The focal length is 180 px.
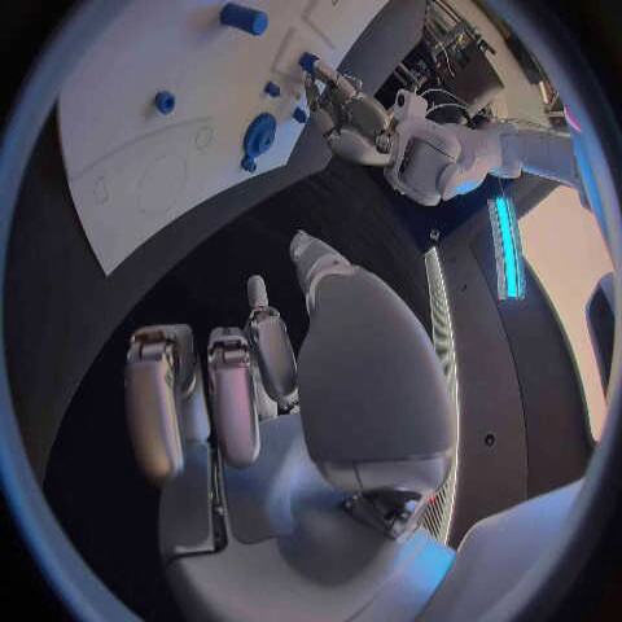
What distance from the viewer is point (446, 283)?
171.7cm

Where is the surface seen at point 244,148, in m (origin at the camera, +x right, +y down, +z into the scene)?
(-0.090, -0.192, 0.207)

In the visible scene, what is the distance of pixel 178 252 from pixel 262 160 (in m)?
0.203

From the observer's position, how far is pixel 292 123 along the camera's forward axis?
0.853 ft

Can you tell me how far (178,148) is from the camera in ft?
0.392

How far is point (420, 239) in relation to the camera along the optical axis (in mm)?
2246

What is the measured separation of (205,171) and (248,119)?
8.0 centimetres

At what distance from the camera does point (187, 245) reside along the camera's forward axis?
26.2 cm

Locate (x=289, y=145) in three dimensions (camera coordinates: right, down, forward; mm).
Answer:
(-35, -288, 317)

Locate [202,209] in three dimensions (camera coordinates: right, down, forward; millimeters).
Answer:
(-171, -136, 244)

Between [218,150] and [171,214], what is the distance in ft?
0.292

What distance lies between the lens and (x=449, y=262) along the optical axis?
181.4 cm

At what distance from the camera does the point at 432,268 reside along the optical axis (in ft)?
6.711

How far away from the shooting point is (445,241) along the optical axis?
2047 millimetres

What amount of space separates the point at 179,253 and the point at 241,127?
0.633 feet

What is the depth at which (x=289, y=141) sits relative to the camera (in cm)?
30.4
